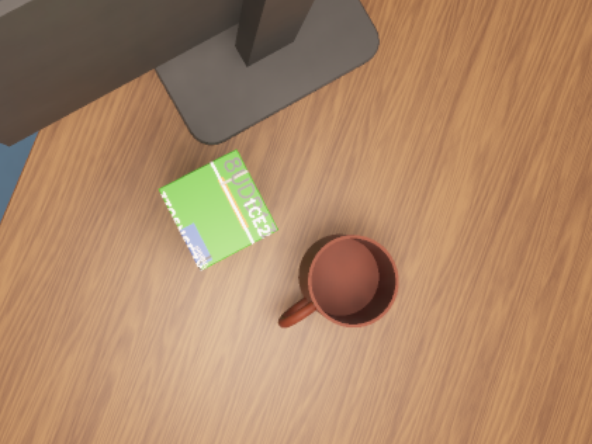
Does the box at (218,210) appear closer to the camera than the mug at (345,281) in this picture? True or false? True.
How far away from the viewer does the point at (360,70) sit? ~33.7 in.
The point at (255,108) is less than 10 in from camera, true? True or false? False.
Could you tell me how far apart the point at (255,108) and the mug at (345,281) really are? ~7.7 in.
